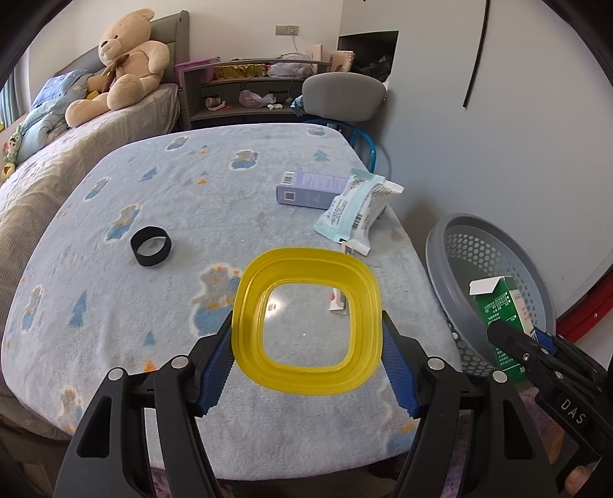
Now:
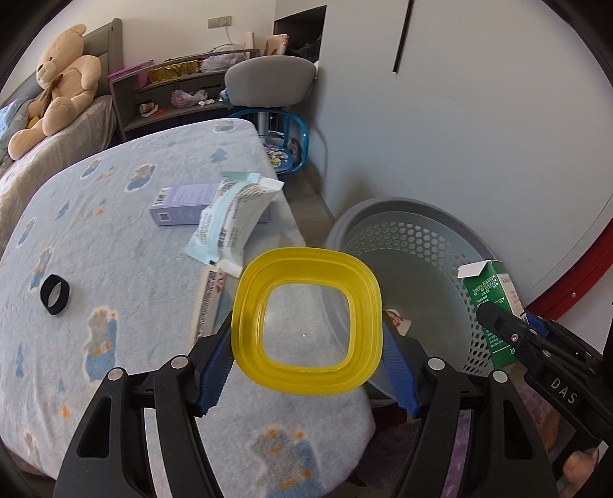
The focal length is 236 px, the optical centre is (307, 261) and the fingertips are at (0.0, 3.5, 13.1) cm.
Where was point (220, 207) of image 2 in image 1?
[356, 196]
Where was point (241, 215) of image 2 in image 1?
[372, 206]
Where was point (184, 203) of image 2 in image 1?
[314, 187]
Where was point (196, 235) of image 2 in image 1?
[327, 216]
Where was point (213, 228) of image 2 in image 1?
[348, 212]
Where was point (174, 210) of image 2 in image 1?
[303, 192]
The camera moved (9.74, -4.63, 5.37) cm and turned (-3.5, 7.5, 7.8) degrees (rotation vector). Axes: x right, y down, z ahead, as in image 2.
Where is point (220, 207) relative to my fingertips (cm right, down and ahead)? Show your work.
Match in image 1: (356, 196)
Lens distortion: too large to triangulate
Depth ≈ 22.0 cm
Right of the camera ≈ -8.7 cm
Down from the camera ≈ -5.5 cm
From the fingertips = (right, down, depth) - fingertips = (-8.7, -5.5, 22.0) - (0.0, 3.5, 13.1) = (-8.7, -9.0, 8.9) cm
Is that point where the fingertips would close? no
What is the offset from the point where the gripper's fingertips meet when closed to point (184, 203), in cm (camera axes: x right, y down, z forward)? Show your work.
Match in image 1: (314, 187)
Lens distortion: too large to triangulate
Depth ≈ 24.1 cm
Right of the camera ≈ -14.3 cm
Down from the camera ≈ -6.8 cm
From the fingertips = (right, down, depth) - fingertips = (-14.3, -6.8, 24.1) - (0.0, 3.5, 13.1) = (-14.3, -10.3, 11.0) cm
Is that point where the fingertips would close? no
